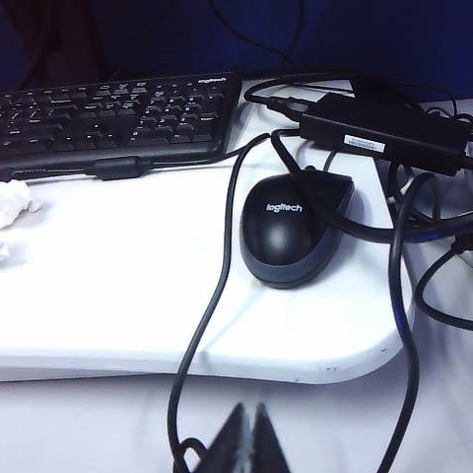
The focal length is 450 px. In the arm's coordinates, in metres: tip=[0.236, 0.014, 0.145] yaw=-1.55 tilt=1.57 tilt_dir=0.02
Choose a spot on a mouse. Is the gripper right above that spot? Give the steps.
Mouse: pixel (291, 230)
Where the gripper would land: below the image
Error right in the image: about 0.001 m
Error up in the image: about 0.138 m
Image right, in the arm's axes = (cos(yaw), sin(yaw)) = (cos(-1.55), sin(-1.55)) = (0.021, -1.000)
Image up, in the arm's axes = (-sin(yaw), cos(yaw)) = (1.000, 0.021)
Move = error right * image right + error up * image up = 0.001 * (0.021, -1.000) + 0.138 * (1.000, 0.021) = (0.138, 0.002) m
Target = tip + move = (0.236, 0.014) + (0.138, 0.002) = (0.374, 0.016) m
Length of the move = sqrt(0.138^2 + 0.002^2) = 0.138 m
Lined up (within 0.02 m)? 0.138 >= 0.02, so no
